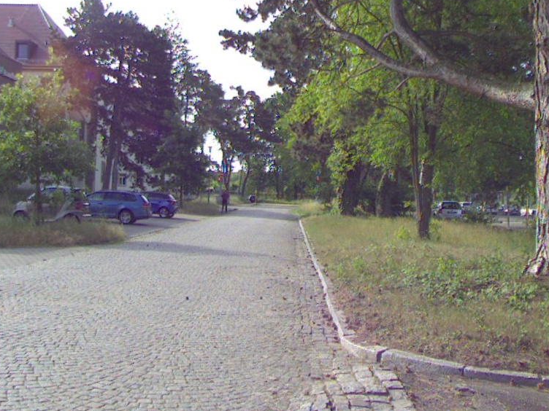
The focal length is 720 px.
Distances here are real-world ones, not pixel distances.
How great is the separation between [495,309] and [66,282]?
6228 mm

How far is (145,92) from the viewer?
5970 cm

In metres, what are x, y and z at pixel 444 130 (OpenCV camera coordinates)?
(5.40, -2.30, 23.39)

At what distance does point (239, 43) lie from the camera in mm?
38900

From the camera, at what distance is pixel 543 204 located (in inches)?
383

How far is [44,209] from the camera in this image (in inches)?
892

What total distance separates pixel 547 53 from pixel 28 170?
16.0 m

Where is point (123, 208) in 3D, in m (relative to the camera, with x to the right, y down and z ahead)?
(-6.92, 0.13, 32.58)

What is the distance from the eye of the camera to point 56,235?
18.9 metres

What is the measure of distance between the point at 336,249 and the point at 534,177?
6.89 metres

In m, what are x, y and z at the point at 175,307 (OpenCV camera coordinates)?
(-1.27, 1.24, 9.11)

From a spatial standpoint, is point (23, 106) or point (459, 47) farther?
point (23, 106)

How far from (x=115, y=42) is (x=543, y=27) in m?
52.0

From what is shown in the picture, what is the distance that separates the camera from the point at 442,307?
7401 mm

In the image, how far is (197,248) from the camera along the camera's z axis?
17298mm

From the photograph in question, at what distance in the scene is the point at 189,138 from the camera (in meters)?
53.4

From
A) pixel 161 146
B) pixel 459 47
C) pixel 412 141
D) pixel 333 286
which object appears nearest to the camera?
pixel 333 286

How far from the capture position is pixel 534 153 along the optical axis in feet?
32.6

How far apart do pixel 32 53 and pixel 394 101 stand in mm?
52162

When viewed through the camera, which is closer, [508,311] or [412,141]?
[508,311]

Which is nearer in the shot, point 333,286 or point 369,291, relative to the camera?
point 369,291

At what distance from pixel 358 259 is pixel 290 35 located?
498 cm

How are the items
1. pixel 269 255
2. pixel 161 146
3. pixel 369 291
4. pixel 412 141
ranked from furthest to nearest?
pixel 161 146 → pixel 412 141 → pixel 269 255 → pixel 369 291
